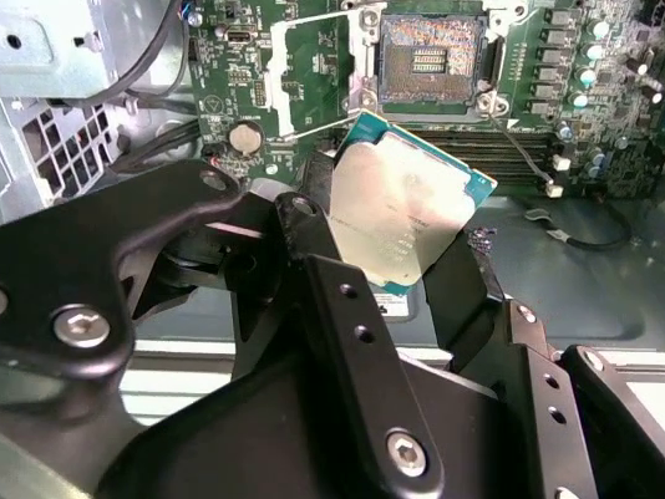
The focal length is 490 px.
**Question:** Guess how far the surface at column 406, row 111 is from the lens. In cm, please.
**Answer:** 30.3 cm or so.

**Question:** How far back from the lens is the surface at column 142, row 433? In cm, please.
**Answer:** The surface at column 142, row 433 sits about 6.3 cm away.

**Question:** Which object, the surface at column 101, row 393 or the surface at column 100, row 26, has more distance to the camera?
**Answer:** That's the surface at column 100, row 26.

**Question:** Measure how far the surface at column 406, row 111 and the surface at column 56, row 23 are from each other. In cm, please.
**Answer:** Roughly 18.7 cm.

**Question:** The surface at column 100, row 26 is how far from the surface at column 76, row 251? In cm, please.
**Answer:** 18.3 cm or so.

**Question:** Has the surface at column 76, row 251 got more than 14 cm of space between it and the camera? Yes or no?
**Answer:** No

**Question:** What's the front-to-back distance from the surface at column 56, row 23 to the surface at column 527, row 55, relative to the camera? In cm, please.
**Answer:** That's about 7.0 cm.

